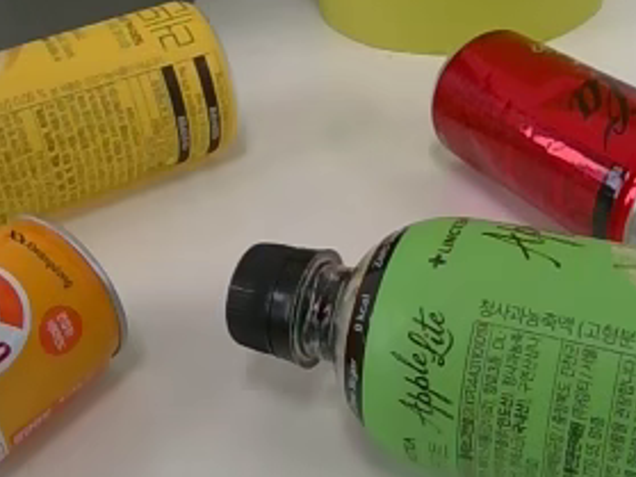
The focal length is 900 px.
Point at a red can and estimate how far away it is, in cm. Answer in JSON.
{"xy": [582, 149], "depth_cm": 28.2}
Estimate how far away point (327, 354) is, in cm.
23.8
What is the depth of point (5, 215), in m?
0.330
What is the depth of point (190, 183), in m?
0.368
